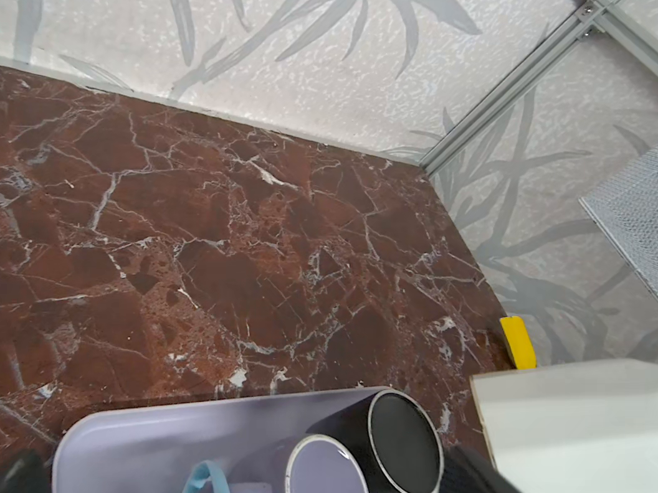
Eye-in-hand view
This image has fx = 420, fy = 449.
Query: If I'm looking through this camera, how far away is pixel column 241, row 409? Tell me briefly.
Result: Somewhere near 38.8 cm.
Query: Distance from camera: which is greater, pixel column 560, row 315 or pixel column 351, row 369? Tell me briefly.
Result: Pixel column 560, row 315, I'd say.
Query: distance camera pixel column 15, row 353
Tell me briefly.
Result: Close to 29.0 cm.
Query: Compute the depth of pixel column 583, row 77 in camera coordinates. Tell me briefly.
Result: Maybe 81.7 cm.
